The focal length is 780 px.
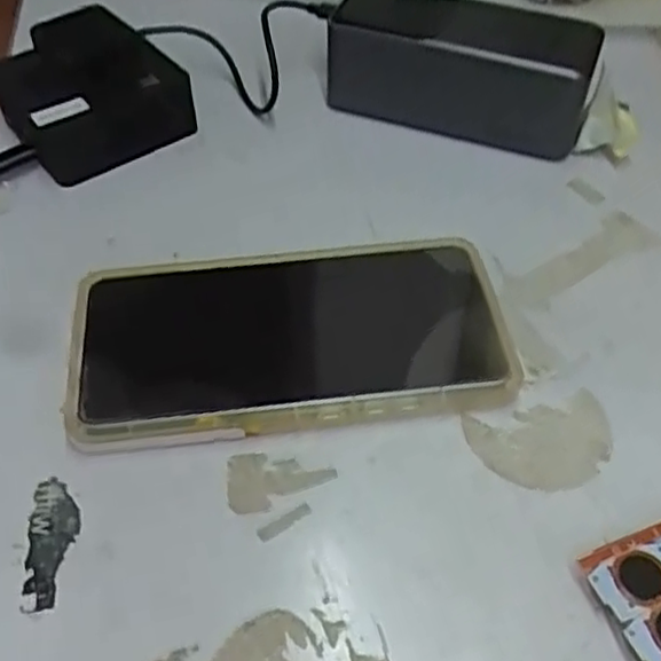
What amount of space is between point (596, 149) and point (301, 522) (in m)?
0.25

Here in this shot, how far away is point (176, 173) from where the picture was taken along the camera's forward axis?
0.42 m

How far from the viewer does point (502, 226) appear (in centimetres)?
42.7

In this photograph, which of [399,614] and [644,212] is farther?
[644,212]

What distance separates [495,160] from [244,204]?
0.15 m

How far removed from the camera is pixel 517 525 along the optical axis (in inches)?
10.41

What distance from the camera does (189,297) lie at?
32.7 centimetres

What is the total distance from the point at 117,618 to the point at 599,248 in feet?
0.83

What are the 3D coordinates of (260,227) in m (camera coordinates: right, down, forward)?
(-0.043, -0.063, 0.477)

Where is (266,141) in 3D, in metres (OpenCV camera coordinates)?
(-0.035, -0.104, 0.428)

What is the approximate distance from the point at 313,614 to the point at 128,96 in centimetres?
26.8

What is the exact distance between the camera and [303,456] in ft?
0.92

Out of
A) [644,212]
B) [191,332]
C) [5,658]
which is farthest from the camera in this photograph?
[644,212]

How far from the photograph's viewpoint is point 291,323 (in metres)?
0.34

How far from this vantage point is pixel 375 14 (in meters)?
0.42

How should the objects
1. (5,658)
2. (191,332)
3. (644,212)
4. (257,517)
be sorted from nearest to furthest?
(5,658)
(257,517)
(191,332)
(644,212)

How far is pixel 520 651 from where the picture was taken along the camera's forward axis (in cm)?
24.0

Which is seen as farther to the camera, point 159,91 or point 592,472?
point 159,91

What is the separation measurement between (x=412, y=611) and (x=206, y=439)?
9.2 centimetres

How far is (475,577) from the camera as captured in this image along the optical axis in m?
0.25

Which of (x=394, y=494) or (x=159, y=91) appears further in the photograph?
(x=159, y=91)

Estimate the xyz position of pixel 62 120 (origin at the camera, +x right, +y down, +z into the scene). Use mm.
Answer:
(-125, -98, 365)

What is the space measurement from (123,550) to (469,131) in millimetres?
265
